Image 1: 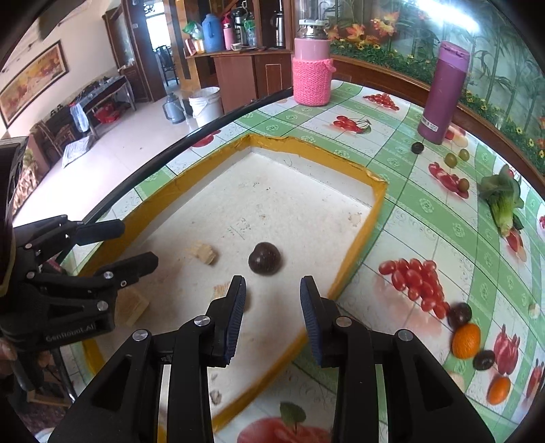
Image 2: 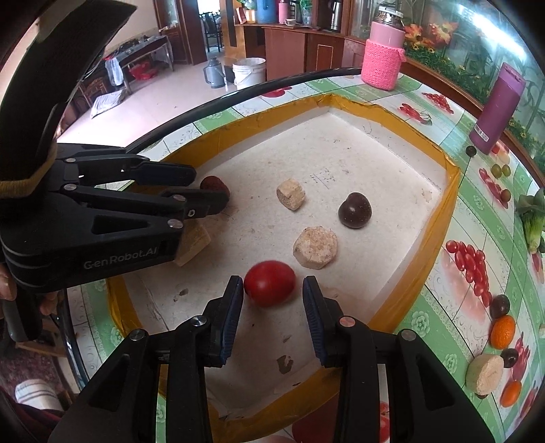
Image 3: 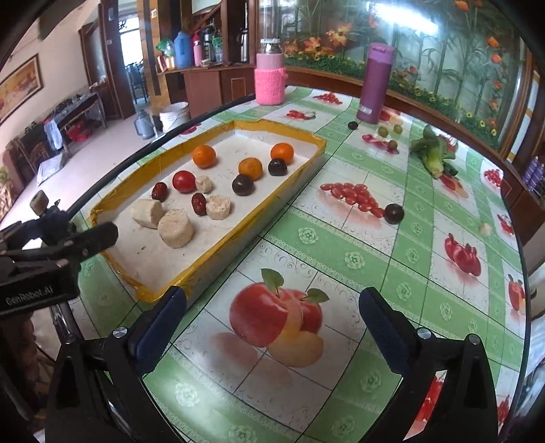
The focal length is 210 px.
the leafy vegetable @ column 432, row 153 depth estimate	12.1 in
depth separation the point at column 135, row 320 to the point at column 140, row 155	6.8 in
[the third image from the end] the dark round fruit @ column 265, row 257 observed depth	6.5 in
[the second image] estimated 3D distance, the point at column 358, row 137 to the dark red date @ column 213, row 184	6.9 in
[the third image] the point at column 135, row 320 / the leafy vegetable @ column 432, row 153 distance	21.1 in
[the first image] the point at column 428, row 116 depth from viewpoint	10.8 in
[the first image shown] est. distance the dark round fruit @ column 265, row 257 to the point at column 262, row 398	4.5 in
